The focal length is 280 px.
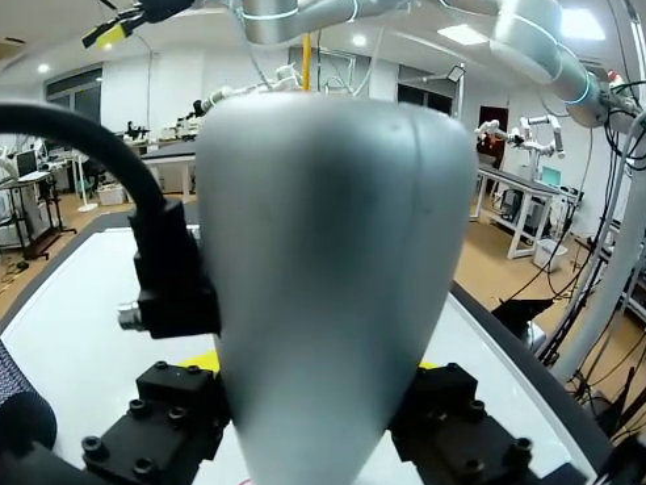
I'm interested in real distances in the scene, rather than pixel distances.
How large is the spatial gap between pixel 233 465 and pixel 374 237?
0.179 meters

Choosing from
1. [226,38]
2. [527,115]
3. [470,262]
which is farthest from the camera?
[527,115]

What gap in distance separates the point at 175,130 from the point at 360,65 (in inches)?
139.20

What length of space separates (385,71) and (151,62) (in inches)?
174.08

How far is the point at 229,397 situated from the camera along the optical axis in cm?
7.4

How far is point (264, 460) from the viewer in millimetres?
78

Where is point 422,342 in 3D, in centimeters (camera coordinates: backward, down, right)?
(-6.3, 2.5, 2.5)

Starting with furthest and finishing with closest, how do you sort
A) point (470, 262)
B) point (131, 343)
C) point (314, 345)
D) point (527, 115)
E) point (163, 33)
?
point (527, 115), point (163, 33), point (470, 262), point (131, 343), point (314, 345)

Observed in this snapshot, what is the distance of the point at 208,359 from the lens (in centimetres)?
8.9

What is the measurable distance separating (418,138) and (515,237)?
9.801ft

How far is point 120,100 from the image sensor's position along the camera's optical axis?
140.95 inches

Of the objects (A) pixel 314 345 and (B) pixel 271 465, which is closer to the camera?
(A) pixel 314 345

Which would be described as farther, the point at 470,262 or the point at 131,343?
the point at 470,262

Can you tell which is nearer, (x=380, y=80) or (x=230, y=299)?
(x=230, y=299)

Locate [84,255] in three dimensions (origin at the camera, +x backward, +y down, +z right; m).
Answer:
(-0.339, 0.020, -0.398)

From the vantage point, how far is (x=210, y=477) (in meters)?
0.117

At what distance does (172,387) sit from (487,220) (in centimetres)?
423.0

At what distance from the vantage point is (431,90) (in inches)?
189.02

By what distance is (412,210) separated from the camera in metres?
0.046

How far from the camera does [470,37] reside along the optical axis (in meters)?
2.721

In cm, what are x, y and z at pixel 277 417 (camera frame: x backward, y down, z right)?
(-6.5, 4.8, -1.2)

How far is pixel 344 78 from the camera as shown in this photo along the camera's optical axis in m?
4.336
